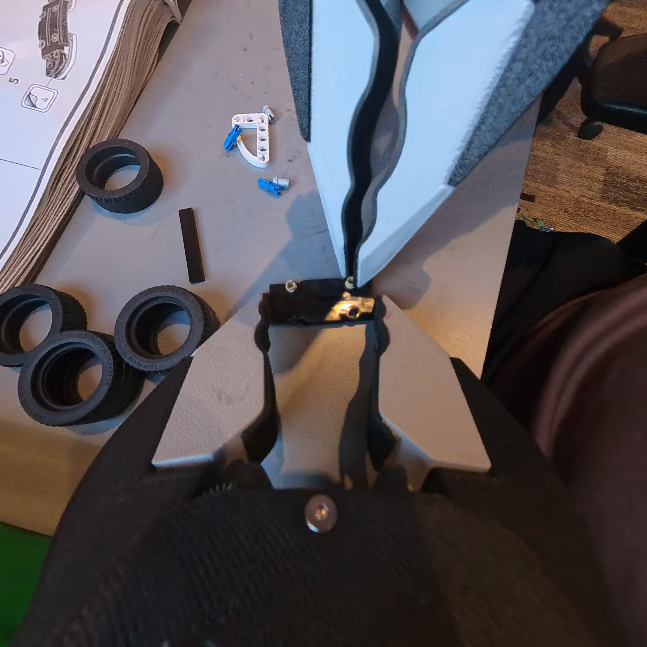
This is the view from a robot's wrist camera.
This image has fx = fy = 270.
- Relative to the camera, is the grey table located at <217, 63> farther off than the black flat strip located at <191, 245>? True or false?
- True
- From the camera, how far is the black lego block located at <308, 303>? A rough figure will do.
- 15 cm
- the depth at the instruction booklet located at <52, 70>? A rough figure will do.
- 16 cm
